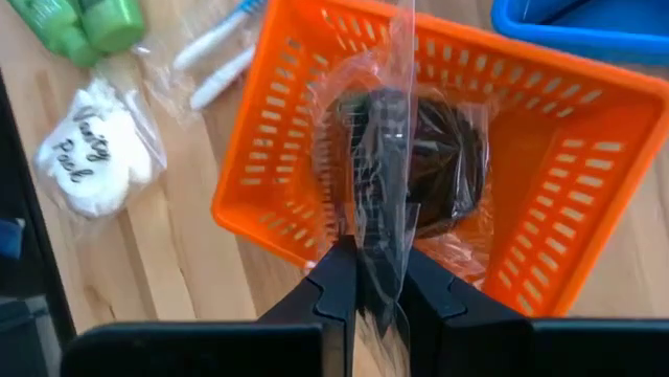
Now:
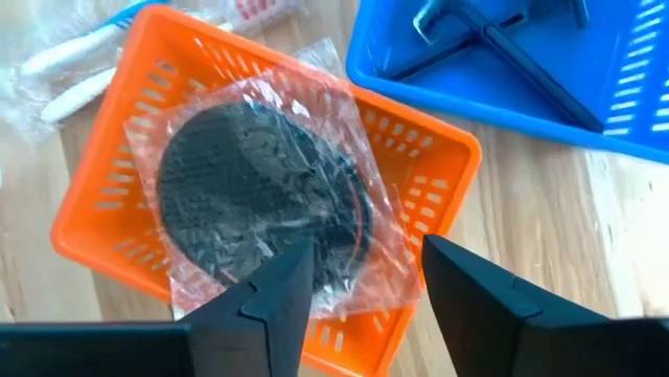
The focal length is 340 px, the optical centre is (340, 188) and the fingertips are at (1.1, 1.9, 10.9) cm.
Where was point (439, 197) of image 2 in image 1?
[608, 161]
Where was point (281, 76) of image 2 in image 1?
[410, 37]
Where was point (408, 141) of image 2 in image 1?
[561, 99]
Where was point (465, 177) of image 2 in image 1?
[656, 134]
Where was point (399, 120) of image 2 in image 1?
[558, 73]
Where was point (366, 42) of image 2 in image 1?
out of view
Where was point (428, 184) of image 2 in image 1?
[587, 148]
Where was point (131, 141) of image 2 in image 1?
[266, 120]
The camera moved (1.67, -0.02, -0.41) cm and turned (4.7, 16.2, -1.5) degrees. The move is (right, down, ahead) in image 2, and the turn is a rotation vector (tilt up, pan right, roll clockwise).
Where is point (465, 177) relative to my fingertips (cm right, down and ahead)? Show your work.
Match in image 1: (656, 134)
Lens distortion: small
With the camera's turn undone = (656, 134) rotated by (-4.7, -16.2, 1.5) degrees = (510, 175)
Disparity in x = 510 - 465 = 45 px
Pixels from centre = 510 - 340 = 170 px
Depth = (focal length · move right - pixels from centre · move ahead) / disparity = (340 · 1.67 - 170 · (-0.41)) / 45 = (567.8 - (-69.7)) / 45 = 637.5 / 45 = 14.2 cm
Right of the camera = (x - centre x) · depth / focal length = (465 - 340) · 14.2 / 340 = 5.2 cm
Down from the camera = (y - centre y) · depth / focal length = (177 - 188) · 14.2 / 340 = -0.5 cm
From the fingertips = (right, down, depth) - fingertips = (5.2, -0.5, 14.2) - (1.1, 1.9, 10.9) = (4.1, -2.4, 3.3) cm
Between the fingers? no
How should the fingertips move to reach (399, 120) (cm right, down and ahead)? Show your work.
Match in image 1: (558, 73)
Lens distortion: small
With the camera's turn undone = (558, 73) rotated by (-4.7, -16.2, 1.5) degrees = (440, 119)
Disparity in x = 440 - 399 = 41 px
Pixels from centre = 440 - 340 = 100 px
Depth = (focal length · move right - pixels from centre · move ahead) / disparity = (340 · 1.67 - 100 · (-0.41)) / 41 = (567.8 - (-41)) / 41 = 608.8 / 41 = 14.8 cm
Right of the camera = (x - centre x) · depth / focal length = (399 - 340) · 14.8 / 340 = 2.6 cm
Down from the camera = (y - centre y) · depth / focal length = (120 - 188) · 14.8 / 340 = -3.0 cm
From the fingertips = (right, down, depth) - fingertips = (2.6, -3.0, 14.8) - (1.1, 1.9, 10.9) = (1.5, -4.9, 3.9) cm
Between the fingers? no
